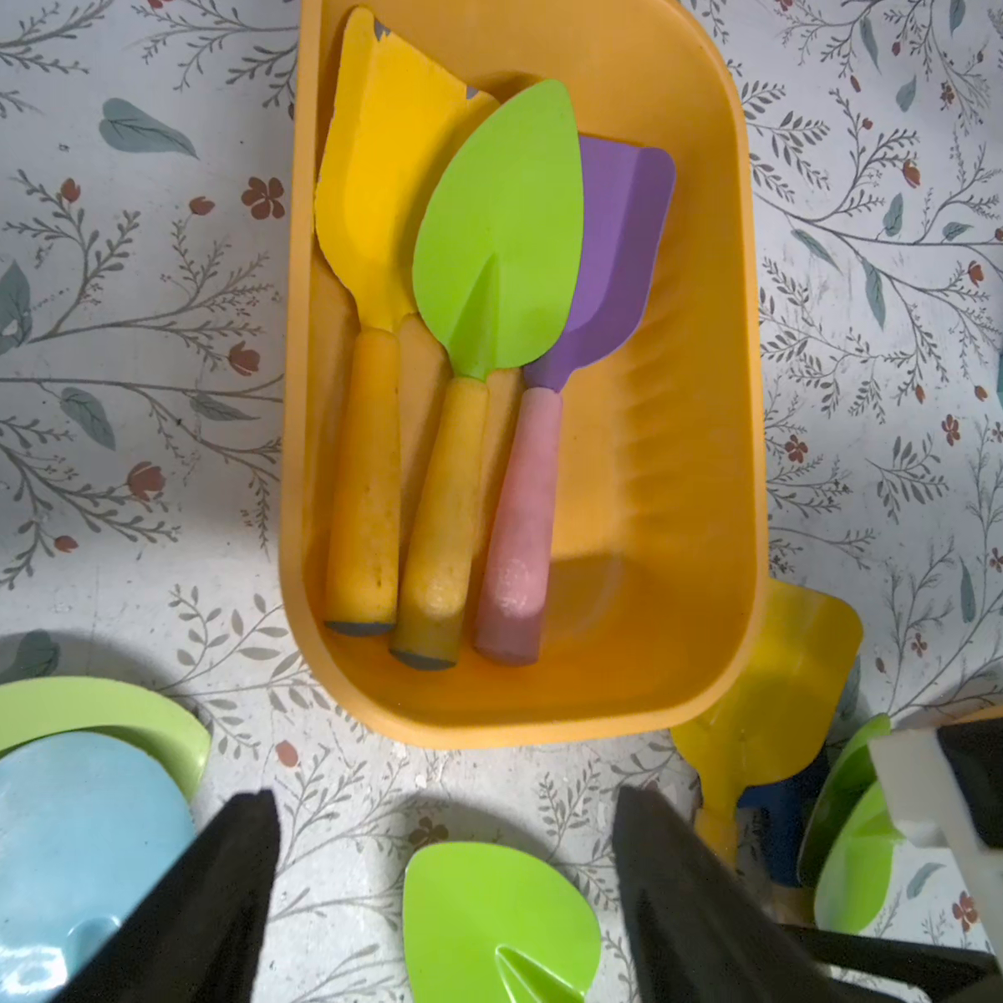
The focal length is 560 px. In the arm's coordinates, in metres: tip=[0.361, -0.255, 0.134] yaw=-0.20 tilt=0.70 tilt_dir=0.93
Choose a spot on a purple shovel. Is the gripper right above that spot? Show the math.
Purple shovel: pixel (625, 172)
Where the gripper would land: (325, 698)
Gap right in the picture ≈ 0.111 m
Gap up in the picture ≈ 0.196 m
Picture right, in the arm's axes = (cos(yaw), sin(yaw)) = (cos(-0.20), sin(-0.20)) = (0.980, -0.199)
Picture up, in the arm's axes = (-sin(yaw), cos(yaw)) = (0.199, 0.980)
Move = gap right × picture right + gap up × picture up = 0.111 × (0.980, -0.199) + 0.196 × (0.199, 0.980) = (0.148, 0.170) m
New position = tip + move = (0.361, -0.255) + (0.148, 0.170) = (0.509, -0.085) m
Distance to move = √(0.148² + 0.170²) = 0.225 m
Lined up (within 0.02 m)? 0.225 ≥ 0.02, so no
